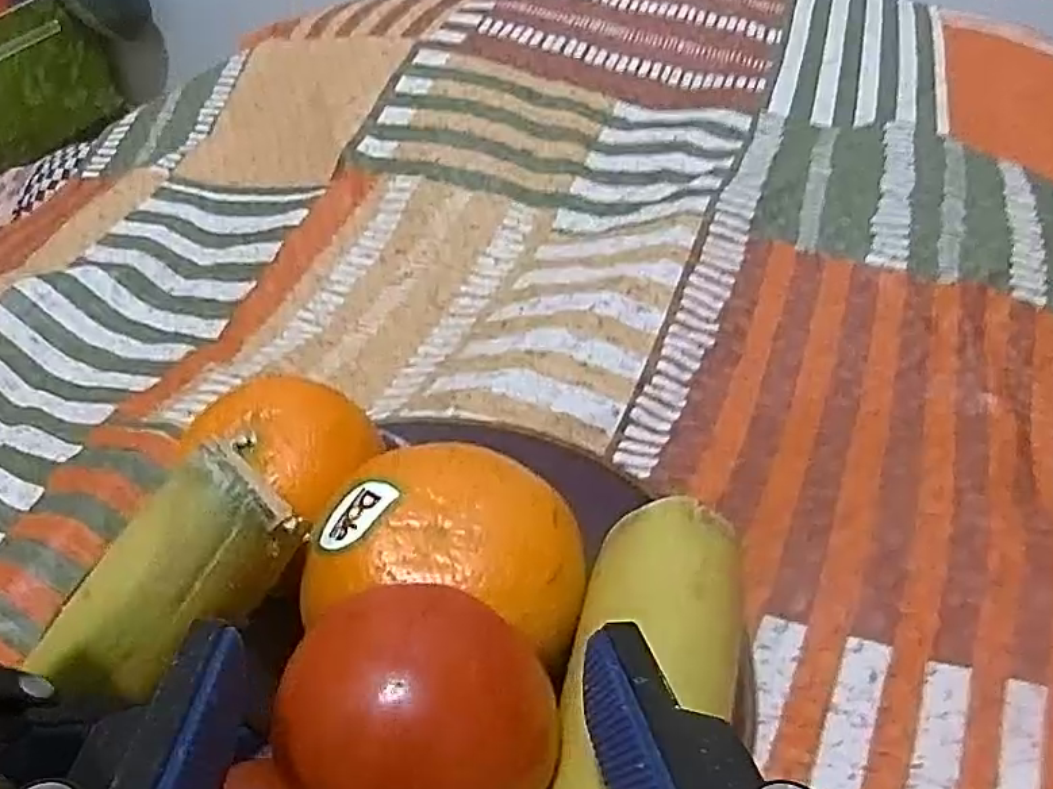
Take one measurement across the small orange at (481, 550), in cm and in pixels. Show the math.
Actual size ≈ 5.9 cm
Endpoints: (320, 524), (584, 567)
Size in the image = √((584 − 320)² + (567 − 524)²) = 267 px
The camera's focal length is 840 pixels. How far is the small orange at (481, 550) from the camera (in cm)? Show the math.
Distance = focal length × actual size ÷ size in the image = 840 × 5.9 ÷ 267 = 18.6 cm
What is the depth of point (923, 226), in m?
0.303
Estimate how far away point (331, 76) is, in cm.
46.6
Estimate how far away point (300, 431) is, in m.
0.222
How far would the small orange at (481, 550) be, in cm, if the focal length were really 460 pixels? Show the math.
Distance = focal length × actual size ÷ size in the image = 460 × 5.9 ÷ 267 = 10.2 cm
